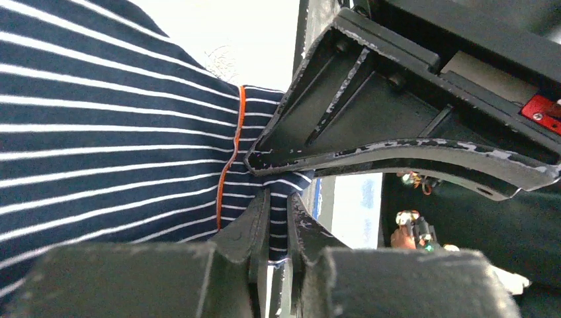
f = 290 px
Work out how far point column 339, row 132 is from the camera's viewpoint.
Options: 26 mm | 127 mm | 58 mm
Answer:
127 mm
dist point column 434, row 144 to point column 458, row 130?
Answer:
15 mm
Distance of point column 458, row 130 from the lens?
Options: 56 mm | 107 mm
Answer:
107 mm
what is distance of point column 276, row 276 to the camera
Options: 679 mm | 387 mm | 221 mm | 126 mm
Answer:
221 mm
